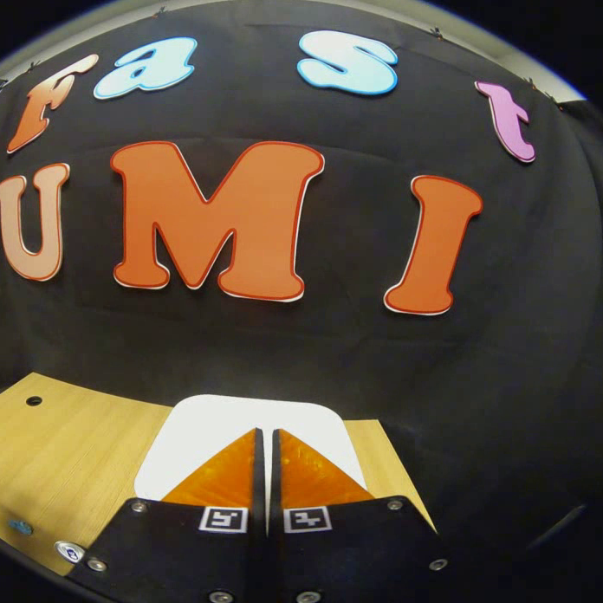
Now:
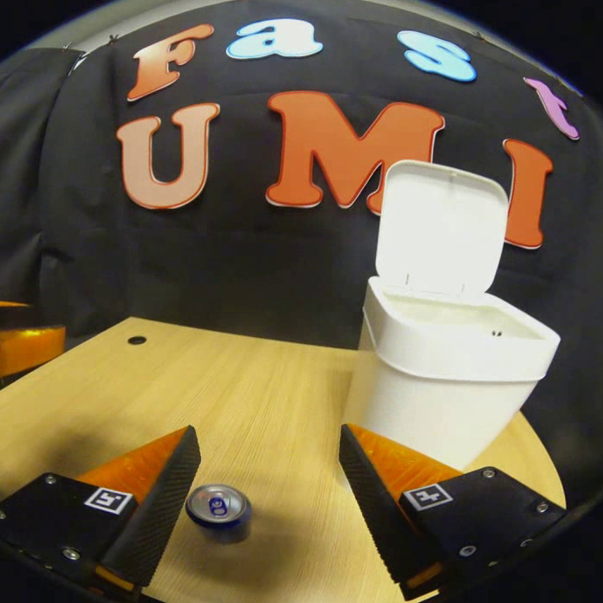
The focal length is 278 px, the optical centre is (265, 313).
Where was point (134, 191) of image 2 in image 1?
[12, 258]
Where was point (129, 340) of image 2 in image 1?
[28, 400]
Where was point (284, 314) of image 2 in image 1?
[154, 384]
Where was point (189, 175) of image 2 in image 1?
[48, 247]
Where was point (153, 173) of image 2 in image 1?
[23, 241]
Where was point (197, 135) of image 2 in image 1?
[51, 203]
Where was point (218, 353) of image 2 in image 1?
[97, 421]
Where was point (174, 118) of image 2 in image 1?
[35, 180]
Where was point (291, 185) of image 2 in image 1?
[136, 264]
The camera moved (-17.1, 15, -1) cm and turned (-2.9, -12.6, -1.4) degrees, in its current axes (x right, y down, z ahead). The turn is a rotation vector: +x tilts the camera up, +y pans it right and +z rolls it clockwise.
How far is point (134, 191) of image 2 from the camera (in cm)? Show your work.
In image 1: (12, 258)
Lens distortion: too large to triangulate
Depth ~ 56.9 cm
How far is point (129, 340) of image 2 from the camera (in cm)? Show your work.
In image 1: (28, 400)
Lens distortion: too large to triangulate
Depth ~ 65.1 cm
